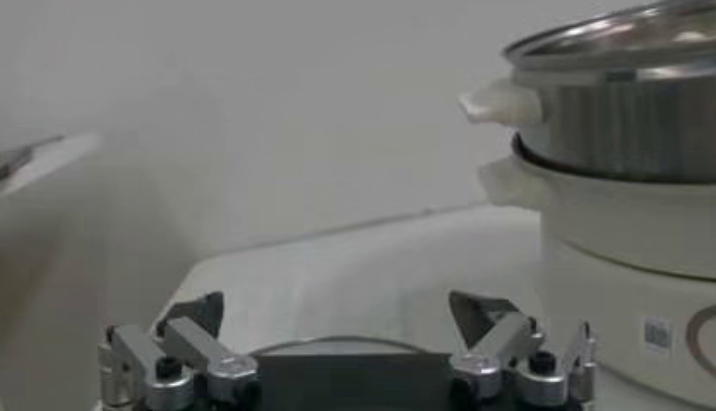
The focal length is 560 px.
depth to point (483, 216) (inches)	28
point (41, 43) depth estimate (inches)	28
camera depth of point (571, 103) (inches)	13
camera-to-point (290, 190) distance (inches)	30
